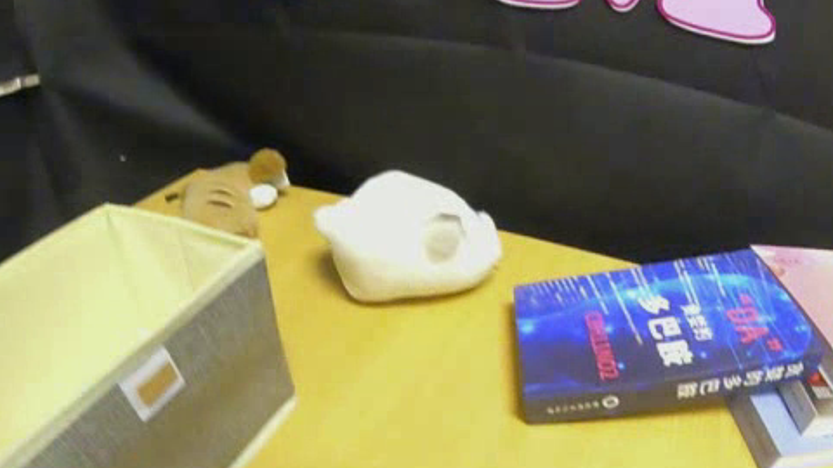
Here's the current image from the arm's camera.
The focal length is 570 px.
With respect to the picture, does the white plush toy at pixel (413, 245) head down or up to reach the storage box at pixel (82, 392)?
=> Down
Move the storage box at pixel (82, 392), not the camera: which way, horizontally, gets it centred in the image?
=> Right
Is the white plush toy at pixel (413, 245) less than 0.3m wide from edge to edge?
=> Yes
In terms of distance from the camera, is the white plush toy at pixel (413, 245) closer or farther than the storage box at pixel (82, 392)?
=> Farther
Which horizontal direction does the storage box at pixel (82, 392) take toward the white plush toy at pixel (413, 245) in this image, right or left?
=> Right
